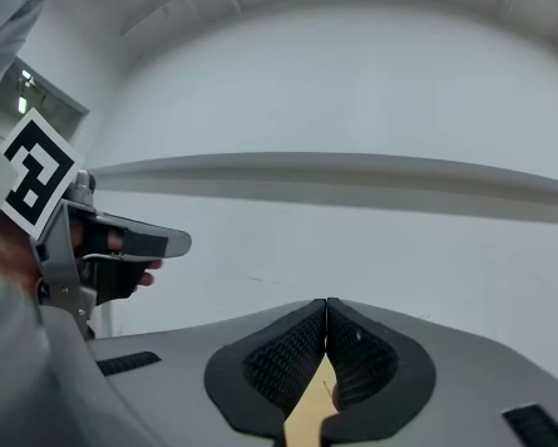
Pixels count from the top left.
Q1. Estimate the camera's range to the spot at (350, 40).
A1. 0.607 meters

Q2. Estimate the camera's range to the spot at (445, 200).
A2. 0.561 meters

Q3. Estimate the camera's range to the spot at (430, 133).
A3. 0.462 meters

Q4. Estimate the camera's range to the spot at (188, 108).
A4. 0.825 meters

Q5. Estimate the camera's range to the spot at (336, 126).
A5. 0.577 meters

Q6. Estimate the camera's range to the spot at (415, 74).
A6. 0.497 meters

